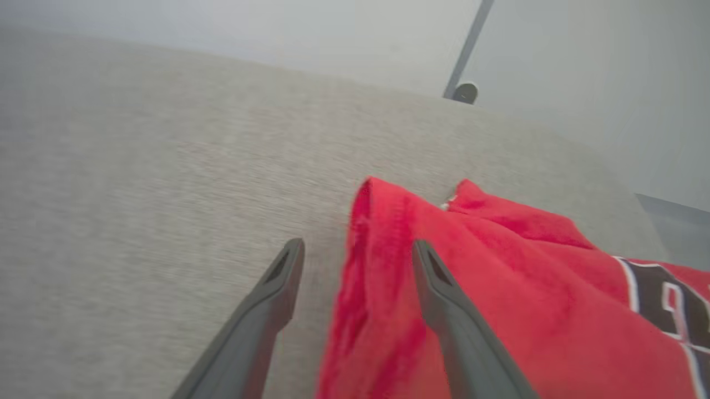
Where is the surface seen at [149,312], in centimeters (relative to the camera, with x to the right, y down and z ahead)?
(-9.7, 5.5, 12.7)

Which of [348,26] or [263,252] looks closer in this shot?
[263,252]

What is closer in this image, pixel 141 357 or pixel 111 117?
pixel 141 357

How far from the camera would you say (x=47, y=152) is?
0.16m

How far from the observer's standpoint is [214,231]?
0.15 metres

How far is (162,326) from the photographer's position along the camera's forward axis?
0.411 feet

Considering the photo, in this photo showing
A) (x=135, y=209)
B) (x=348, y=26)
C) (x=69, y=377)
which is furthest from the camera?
(x=348, y=26)

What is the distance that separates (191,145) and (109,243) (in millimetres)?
77

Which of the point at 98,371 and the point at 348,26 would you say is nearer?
the point at 98,371

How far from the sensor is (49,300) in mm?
121

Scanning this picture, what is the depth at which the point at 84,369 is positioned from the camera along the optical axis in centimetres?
11.1

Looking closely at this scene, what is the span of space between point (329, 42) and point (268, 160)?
329 millimetres

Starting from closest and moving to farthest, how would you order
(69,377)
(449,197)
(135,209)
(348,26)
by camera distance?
1. (69,377)
2. (135,209)
3. (449,197)
4. (348,26)

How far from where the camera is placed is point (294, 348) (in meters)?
0.13

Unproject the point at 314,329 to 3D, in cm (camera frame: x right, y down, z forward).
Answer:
(-2.0, 6.7, 13.8)

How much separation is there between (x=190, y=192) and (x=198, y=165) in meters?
0.02

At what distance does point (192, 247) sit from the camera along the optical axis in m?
0.15

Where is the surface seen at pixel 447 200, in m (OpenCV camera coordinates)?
(0.072, 0.002, 0.208)

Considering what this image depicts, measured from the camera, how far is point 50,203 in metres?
0.14

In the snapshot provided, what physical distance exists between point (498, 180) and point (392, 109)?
11.4 centimetres

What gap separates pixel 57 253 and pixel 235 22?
40.8cm

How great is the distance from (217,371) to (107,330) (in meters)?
0.11

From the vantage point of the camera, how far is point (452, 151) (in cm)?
24.2
